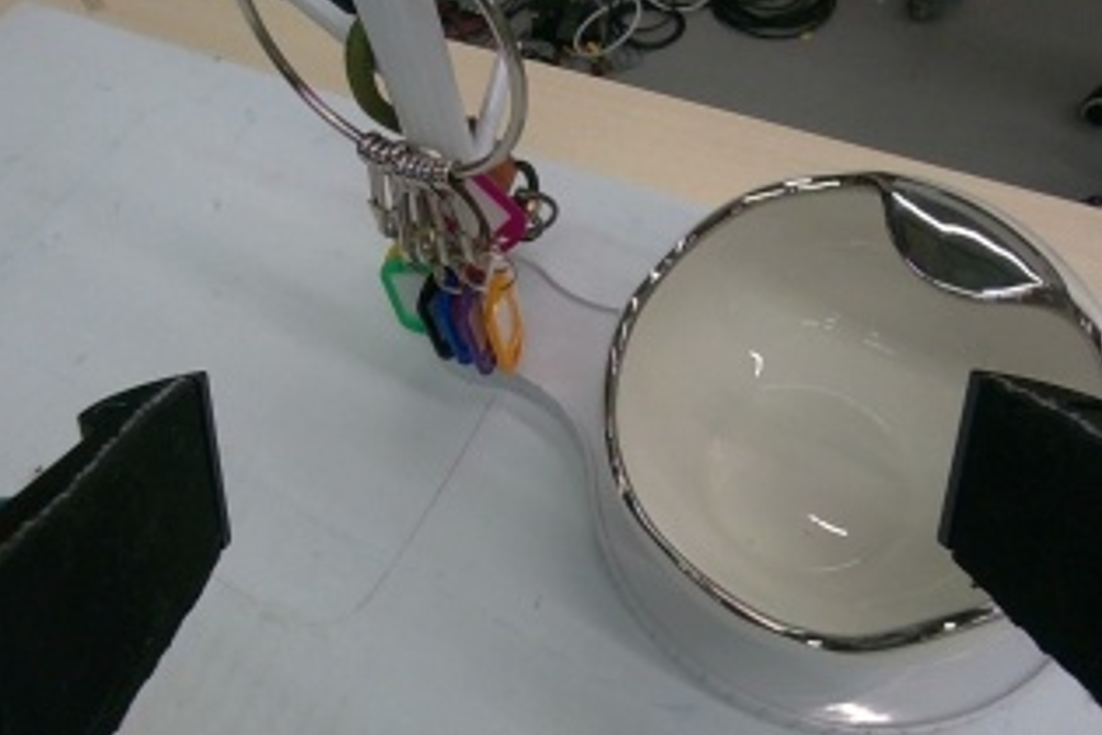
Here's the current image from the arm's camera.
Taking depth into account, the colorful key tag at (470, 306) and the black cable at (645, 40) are one hundred twenty-seven centimetres apart.
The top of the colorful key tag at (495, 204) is ten centimetres above the work surface.
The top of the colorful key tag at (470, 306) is six centimetres above the work surface.
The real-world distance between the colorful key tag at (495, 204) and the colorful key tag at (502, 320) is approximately four centimetres.
